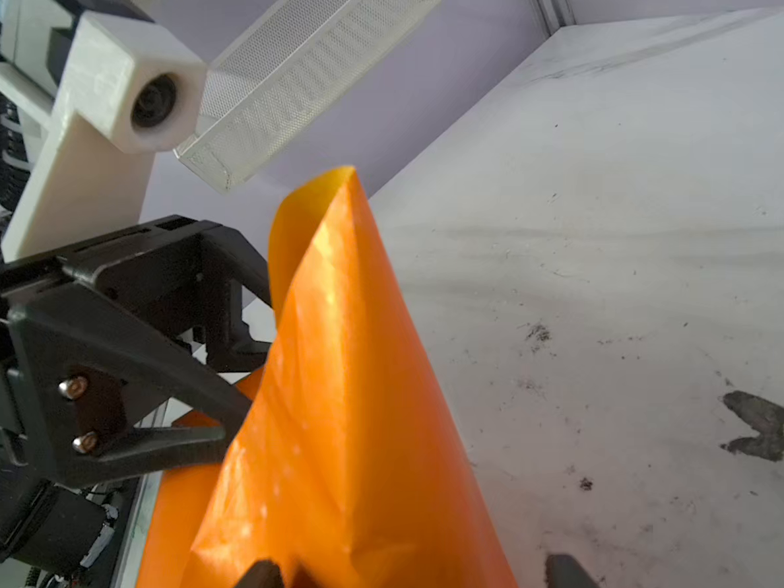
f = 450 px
Give the lateral move that would center the gripper on the wrapping paper at column 342, row 490. Answer in m. Answer in a sentence. It's 0.012 metres to the left.
Tell me the up/down offset of the wrapping paper at column 342, row 490 relative to the end effector's line of sight in the wrist image. Answer in m. Answer in a sentence. The wrapping paper at column 342, row 490 is 0.029 metres up.
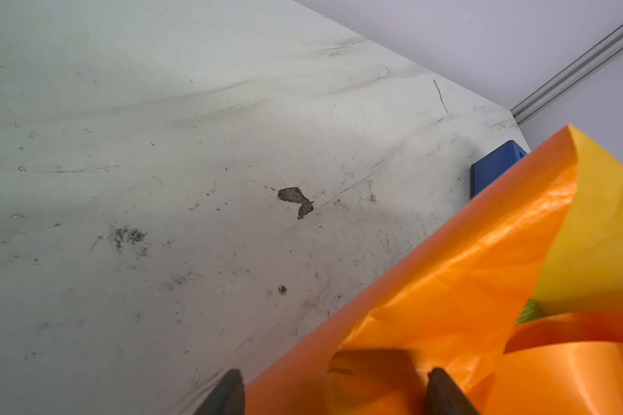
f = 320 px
Give the lateral move that would center the gripper on the wrapping paper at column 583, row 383. Answer in m. Answer in a sentence. It's 0.083 metres to the right.
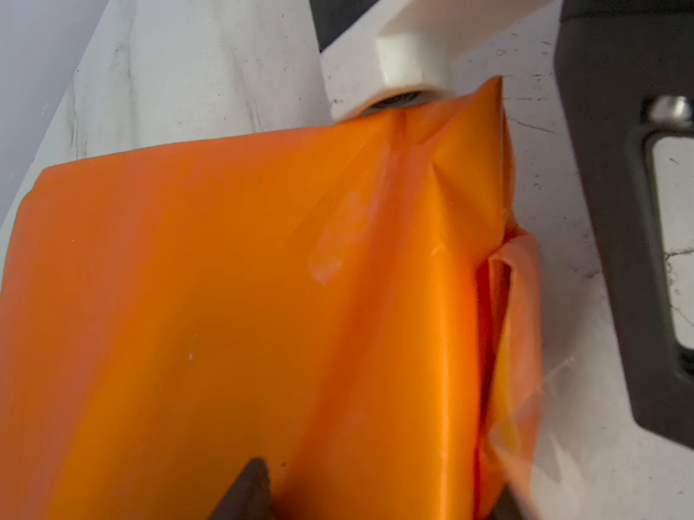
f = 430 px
Give the lateral move that would center the gripper on the glossy wrapping paper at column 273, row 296. Answer in m. Answer in a sentence. It's 0.027 metres to the left.
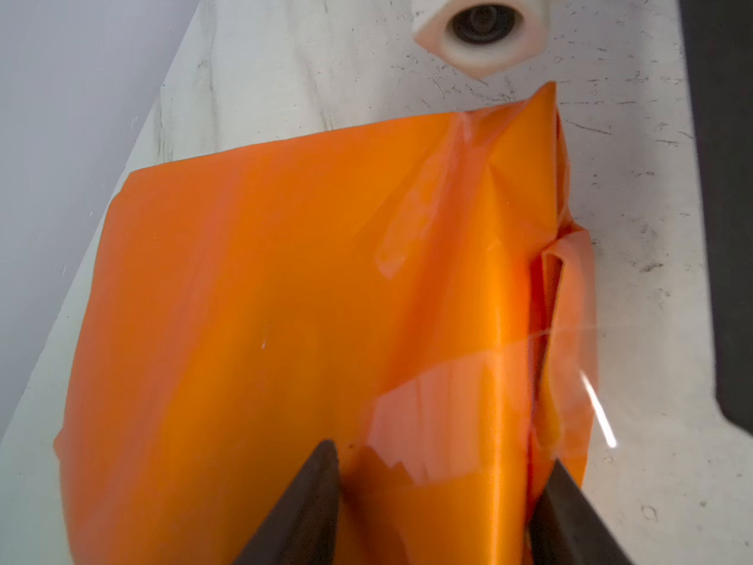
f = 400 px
Give the lateral move that would center the gripper on the glossy wrapping paper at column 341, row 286. Answer in m. Answer in a sentence. It's 0.027 metres to the left.
